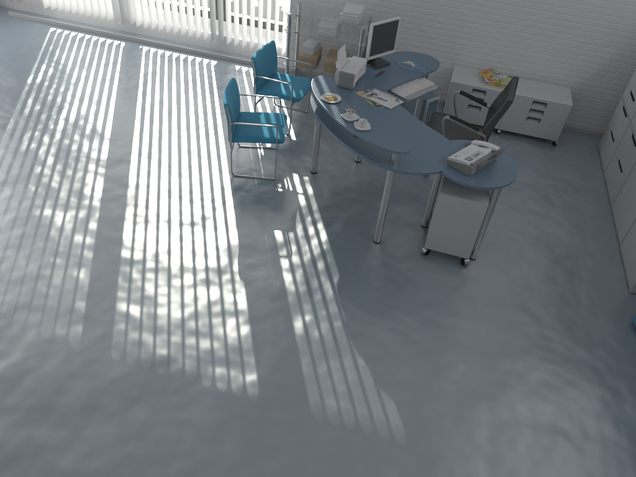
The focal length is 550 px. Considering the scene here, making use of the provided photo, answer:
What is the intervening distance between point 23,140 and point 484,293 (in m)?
4.29

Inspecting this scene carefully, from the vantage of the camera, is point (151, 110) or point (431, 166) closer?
point (431, 166)

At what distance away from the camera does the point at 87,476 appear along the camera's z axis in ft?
9.36

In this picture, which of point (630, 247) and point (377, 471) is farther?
point (630, 247)

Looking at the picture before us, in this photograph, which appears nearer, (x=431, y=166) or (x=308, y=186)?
(x=431, y=166)

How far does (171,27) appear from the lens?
22.6ft

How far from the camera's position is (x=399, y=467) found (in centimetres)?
303

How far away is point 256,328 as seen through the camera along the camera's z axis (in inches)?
145

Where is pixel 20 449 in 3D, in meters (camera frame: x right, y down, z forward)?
(-1.58, 1.12, 2.93)

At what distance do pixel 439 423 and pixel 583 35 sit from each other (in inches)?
171

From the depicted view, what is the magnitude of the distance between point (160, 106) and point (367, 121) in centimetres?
269

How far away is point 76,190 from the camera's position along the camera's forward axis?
4.60 meters

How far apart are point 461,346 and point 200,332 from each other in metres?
1.74

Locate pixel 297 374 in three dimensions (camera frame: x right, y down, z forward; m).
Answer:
(-0.13, 0.85, 3.43)

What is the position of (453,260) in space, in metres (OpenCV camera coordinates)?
(1.07, 0.17, 4.35)

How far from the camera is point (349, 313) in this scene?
3839mm

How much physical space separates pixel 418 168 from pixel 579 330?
1.62 metres

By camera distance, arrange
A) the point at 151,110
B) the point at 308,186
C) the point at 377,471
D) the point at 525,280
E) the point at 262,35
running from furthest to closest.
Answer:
the point at 262,35 > the point at 151,110 > the point at 308,186 > the point at 525,280 > the point at 377,471

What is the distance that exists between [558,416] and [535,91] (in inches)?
141

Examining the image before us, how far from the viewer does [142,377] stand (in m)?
3.32

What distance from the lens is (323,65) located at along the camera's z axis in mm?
6015

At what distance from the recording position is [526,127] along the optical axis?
5.81 meters

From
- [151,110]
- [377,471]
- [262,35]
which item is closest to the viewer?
[377,471]
